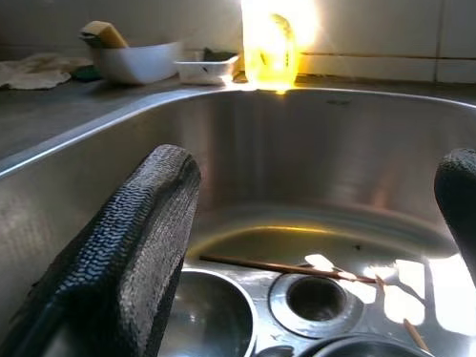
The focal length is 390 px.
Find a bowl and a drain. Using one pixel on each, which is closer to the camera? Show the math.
Bowl: pixel (144, 64), depth: about 54.5 cm
Drain: pixel (309, 304), depth: about 44.8 cm
Depths: 44.8 < 54.5
Closer: drain
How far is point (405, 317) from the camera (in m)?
0.42
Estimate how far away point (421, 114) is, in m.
0.47
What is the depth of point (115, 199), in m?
0.07
